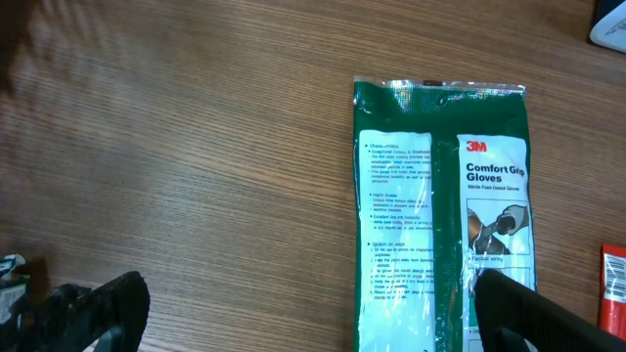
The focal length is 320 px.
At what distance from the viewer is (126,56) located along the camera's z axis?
23.9cm

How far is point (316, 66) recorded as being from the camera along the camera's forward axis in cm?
24.7

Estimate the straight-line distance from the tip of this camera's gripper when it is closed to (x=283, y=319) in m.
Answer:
0.145

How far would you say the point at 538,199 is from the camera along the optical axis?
9.56 inches

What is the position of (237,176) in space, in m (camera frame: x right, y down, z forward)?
(-0.056, 0.000, 0.233)

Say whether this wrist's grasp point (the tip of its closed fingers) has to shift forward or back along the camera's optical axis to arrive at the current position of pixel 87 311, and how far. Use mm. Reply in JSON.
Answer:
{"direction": "back", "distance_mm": 28}

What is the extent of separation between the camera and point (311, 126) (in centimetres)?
24.0

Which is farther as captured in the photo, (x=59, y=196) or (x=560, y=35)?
(x=560, y=35)

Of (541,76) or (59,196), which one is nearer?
(59,196)

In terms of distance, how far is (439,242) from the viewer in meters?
0.218

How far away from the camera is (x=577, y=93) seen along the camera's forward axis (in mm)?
255

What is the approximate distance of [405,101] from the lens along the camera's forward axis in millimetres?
243

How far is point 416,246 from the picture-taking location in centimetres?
21.8

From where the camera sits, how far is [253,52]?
24.5cm

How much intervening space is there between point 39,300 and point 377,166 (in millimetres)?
251

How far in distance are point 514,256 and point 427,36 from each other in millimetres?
180

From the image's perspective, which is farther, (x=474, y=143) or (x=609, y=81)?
(x=609, y=81)

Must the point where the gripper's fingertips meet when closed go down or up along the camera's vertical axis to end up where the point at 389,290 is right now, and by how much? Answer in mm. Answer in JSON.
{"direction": "down", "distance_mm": 43}

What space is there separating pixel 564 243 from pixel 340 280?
0.571 ft

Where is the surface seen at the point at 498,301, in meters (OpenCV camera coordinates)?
(0.048, 0.032, 0.082)

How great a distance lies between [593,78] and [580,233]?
0.127 metres

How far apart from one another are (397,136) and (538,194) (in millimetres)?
121

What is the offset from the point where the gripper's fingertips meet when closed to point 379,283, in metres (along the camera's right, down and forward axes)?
(0.045, 0.038, 0.119)

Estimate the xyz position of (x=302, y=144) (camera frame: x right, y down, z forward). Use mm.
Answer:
(-9, -25, 238)

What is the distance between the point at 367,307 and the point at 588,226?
18.5 centimetres
